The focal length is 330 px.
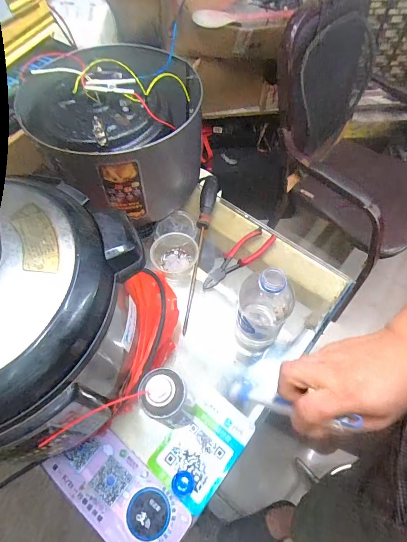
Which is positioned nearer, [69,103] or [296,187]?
[69,103]

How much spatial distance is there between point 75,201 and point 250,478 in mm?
1234

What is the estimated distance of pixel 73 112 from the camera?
1.671 ft

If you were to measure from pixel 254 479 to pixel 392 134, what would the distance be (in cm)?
160.3

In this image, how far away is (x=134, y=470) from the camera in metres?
0.432

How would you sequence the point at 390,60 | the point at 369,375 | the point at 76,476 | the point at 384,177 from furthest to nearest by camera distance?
the point at 384,177, the point at 390,60, the point at 76,476, the point at 369,375

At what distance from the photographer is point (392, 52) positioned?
1289 millimetres

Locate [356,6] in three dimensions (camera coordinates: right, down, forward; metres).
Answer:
(0.511, -0.884, 1.064)

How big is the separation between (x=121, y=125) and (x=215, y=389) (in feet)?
1.362

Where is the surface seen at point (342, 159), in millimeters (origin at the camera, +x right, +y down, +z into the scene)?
(669, -539, 1552)

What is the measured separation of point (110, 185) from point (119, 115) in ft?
0.363

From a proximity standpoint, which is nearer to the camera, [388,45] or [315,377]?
[315,377]

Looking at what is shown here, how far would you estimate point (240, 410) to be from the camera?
45.9 centimetres

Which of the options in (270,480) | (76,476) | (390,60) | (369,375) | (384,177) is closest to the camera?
(369,375)

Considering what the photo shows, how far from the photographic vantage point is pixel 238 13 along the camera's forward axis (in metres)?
1.055

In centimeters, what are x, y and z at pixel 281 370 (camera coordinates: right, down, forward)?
(7.9, 10.1, 33.1)

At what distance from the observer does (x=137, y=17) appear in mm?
1158

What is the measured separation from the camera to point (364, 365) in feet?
1.053

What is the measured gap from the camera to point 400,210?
174.4 centimetres

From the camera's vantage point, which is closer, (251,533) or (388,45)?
(251,533)

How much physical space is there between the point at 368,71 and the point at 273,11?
1.705ft

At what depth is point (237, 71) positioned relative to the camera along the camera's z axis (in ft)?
3.939

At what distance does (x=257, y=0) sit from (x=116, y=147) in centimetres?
104.5
